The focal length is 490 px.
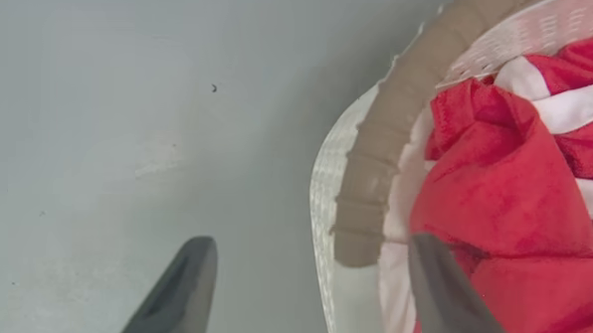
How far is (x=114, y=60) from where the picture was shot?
0.263 meters

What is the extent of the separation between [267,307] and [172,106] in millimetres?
123

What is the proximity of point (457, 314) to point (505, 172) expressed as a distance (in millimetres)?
161

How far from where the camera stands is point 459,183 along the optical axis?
228mm

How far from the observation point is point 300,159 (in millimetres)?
275

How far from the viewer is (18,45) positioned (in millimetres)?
258

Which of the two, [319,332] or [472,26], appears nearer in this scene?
[472,26]

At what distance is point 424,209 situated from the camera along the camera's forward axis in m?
0.240

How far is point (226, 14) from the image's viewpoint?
26.8cm

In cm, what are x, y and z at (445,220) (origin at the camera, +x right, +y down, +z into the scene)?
(7.2, 2.6, 23.1)

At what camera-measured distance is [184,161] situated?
0.883 ft

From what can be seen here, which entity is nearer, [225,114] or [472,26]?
[472,26]

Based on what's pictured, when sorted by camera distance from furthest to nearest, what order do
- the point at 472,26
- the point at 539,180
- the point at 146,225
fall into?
the point at 146,225 → the point at 539,180 → the point at 472,26

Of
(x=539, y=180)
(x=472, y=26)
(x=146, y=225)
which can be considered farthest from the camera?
(x=146, y=225)

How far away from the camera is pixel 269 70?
0.271 meters

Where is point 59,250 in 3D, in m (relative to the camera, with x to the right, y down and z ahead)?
(-0.127, 0.045, 0.264)

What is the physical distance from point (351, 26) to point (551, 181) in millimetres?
132

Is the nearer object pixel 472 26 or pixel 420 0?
pixel 472 26

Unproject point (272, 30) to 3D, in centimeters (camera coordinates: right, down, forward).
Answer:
(-1.3, -7.2, 27.0)

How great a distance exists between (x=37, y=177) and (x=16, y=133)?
0.080 ft

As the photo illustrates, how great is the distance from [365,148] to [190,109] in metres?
0.166

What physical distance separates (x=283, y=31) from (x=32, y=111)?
5.36 inches

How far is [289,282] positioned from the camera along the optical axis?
276 millimetres
